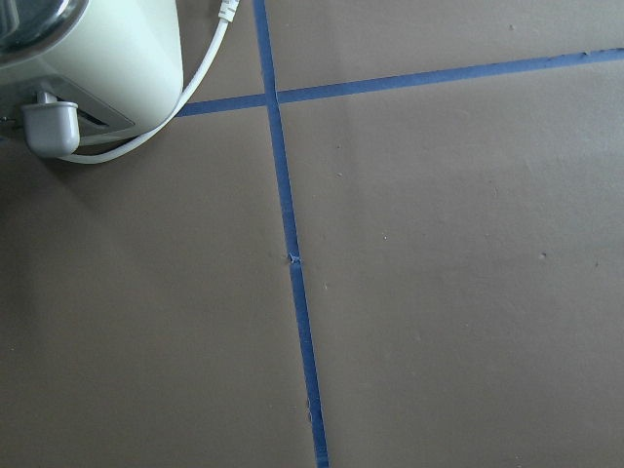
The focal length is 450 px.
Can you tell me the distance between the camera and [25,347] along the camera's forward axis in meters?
0.368

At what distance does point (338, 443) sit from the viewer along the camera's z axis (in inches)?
14.71

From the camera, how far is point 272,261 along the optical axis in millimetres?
373

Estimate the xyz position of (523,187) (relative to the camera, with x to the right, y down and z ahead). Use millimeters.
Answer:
(176, -41, 378)

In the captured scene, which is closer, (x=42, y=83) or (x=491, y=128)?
(x=42, y=83)

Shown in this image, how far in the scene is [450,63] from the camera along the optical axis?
14.86 inches

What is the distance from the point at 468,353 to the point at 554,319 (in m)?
0.078

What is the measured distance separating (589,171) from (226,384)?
350 millimetres

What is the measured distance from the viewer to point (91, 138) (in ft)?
1.100

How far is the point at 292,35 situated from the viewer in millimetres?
374

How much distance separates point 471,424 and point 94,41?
38.0 cm

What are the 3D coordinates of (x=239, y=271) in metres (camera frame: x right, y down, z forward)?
(-0.060, 0.029, 0.373)

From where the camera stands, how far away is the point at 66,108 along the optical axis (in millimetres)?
235

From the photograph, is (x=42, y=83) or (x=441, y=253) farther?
(x=441, y=253)

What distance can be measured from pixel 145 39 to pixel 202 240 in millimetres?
159

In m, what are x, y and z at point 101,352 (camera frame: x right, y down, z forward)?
(-0.172, 0.094, 0.369)

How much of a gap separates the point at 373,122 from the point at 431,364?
0.676ft

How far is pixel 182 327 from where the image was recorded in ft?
1.218

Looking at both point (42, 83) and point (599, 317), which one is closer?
point (42, 83)

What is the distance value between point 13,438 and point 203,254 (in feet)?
0.705

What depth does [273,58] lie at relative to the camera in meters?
0.374
